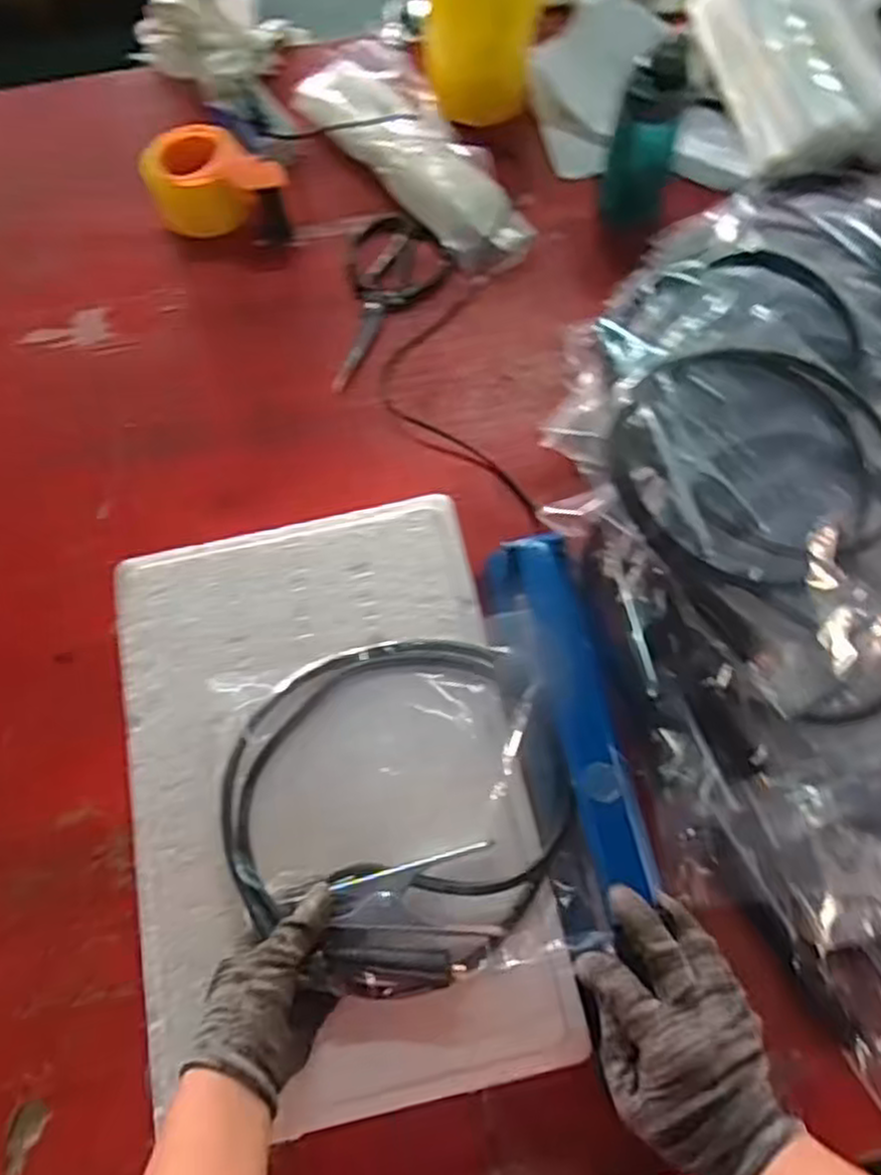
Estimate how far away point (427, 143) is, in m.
0.83
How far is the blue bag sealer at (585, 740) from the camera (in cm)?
56.2
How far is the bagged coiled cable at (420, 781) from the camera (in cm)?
54.3
